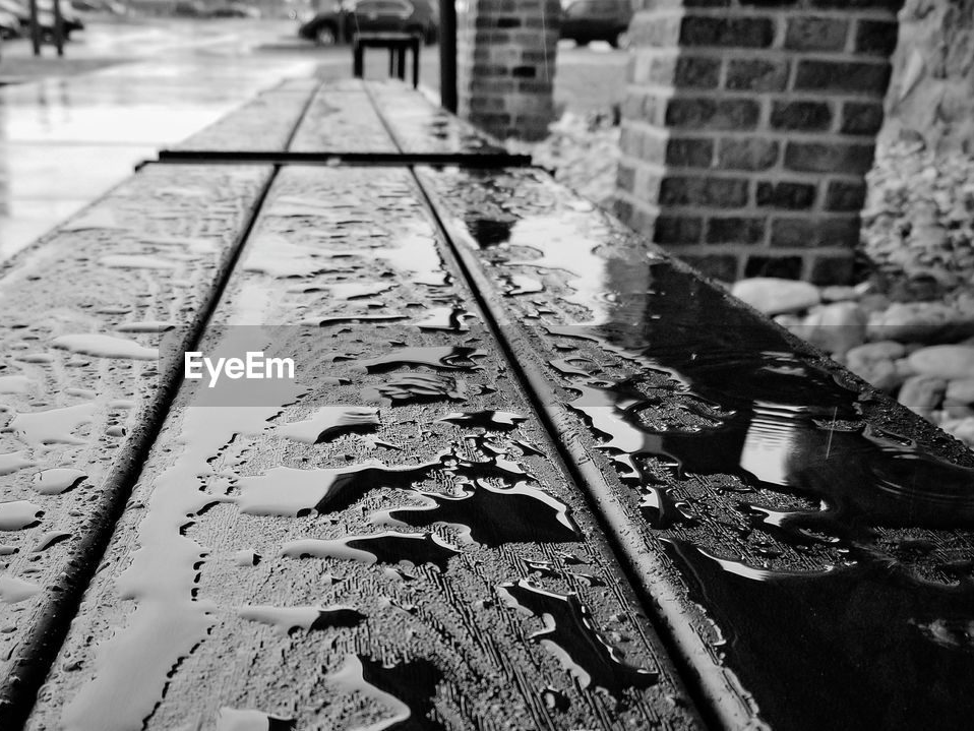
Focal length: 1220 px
the brick located at (726, 32) estimated length: 0.18 metres
viewer distance to the brick located at (726, 32): 2.36 metres
